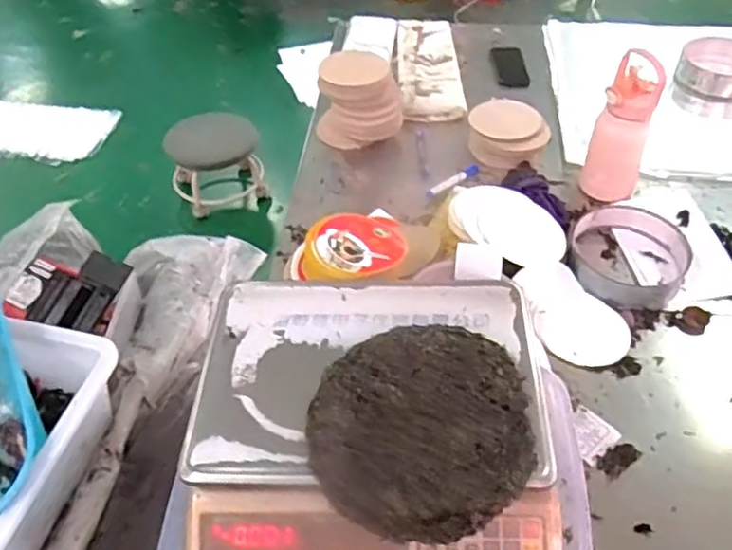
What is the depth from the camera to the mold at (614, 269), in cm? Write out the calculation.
Edge pixels: (569, 257), (693, 257)
True size parallel to the image plane: about 20.2 cm
Size in pixels = 693 - 569 = 124 px
Focal length: about 650 px
Distance = focal length * true size / size in pixels = 650 * 20.2 / 124 = 105.9 cm
